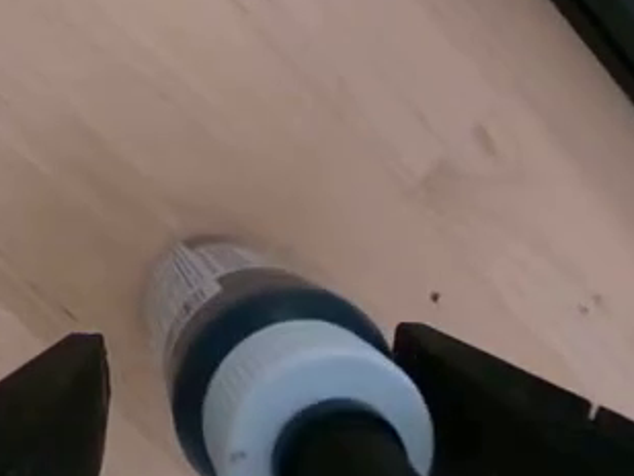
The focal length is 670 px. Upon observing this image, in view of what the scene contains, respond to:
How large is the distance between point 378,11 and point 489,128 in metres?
0.042

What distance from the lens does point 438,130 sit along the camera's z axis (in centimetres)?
18.0

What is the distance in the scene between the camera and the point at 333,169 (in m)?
0.173

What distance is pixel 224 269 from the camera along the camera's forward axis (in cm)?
12.3

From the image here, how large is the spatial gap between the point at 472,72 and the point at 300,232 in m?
0.061

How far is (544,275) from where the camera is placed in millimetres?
193

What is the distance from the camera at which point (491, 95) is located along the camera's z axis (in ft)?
0.601

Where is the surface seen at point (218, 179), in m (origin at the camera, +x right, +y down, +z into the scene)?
(-0.025, -0.015, 0.165)

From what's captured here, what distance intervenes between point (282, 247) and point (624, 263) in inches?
3.80

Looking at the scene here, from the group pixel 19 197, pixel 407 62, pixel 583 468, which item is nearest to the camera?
pixel 583 468

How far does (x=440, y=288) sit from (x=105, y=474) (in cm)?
10.0

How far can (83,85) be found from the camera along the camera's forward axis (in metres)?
0.153

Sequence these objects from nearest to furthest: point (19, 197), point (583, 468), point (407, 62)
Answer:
point (583, 468) < point (19, 197) < point (407, 62)

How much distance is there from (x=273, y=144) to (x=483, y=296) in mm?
70

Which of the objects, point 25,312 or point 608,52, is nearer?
point 25,312

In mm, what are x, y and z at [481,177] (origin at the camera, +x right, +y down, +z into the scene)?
(42, -16, 185)

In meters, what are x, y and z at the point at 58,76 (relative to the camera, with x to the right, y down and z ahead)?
(-0.062, -0.039, 0.151)

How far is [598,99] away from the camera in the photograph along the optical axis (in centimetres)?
19.2

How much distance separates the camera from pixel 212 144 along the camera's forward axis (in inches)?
6.43

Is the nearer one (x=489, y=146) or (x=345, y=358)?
(x=345, y=358)

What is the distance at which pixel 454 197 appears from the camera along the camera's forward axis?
184 millimetres

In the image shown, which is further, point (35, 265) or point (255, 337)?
point (35, 265)

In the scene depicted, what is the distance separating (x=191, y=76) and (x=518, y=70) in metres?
0.086
